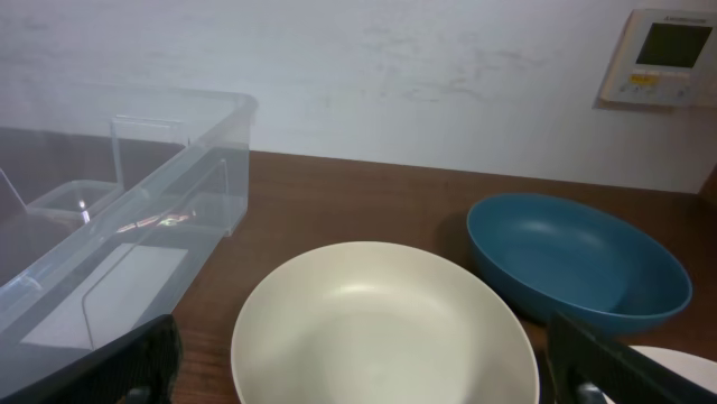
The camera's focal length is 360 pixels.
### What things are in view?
A clear plastic bin, a cream bowl, a blue bowl, part of another pale dish, a wall-mounted control panel and dark gripper fingers.

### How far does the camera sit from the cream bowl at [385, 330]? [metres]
0.309 m

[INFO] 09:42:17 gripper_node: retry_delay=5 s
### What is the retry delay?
5 seconds.

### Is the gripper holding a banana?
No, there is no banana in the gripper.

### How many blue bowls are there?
Just one.

